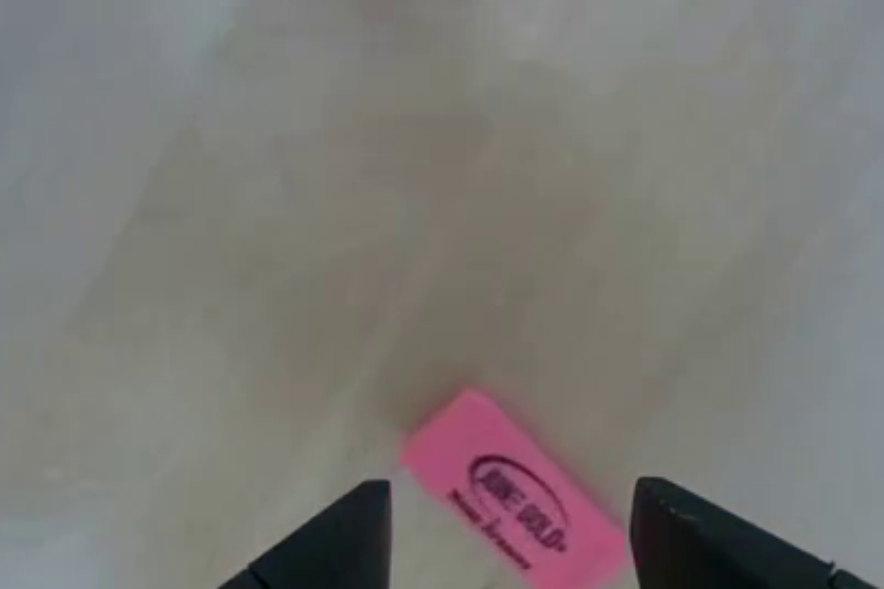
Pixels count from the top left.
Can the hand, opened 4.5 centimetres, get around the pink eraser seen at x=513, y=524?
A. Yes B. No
A
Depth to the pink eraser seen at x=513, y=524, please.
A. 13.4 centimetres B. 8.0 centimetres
A
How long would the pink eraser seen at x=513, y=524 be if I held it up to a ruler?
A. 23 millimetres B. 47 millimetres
B
